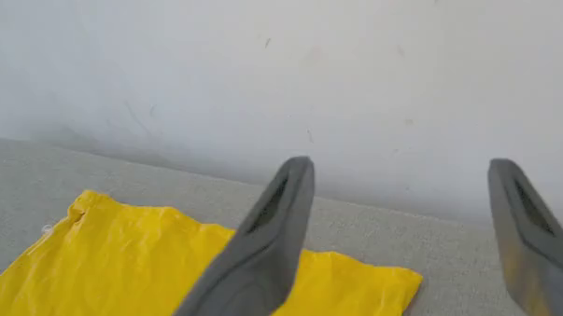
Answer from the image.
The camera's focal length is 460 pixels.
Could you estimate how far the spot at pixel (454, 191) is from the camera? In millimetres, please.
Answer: 518 mm
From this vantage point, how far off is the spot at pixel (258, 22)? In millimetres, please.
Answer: 481 mm
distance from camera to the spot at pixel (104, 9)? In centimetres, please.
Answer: 57.7 cm
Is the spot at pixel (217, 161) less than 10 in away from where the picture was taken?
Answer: no
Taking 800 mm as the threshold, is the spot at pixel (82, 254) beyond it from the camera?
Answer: no
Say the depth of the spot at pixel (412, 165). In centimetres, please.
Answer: 52.0 cm
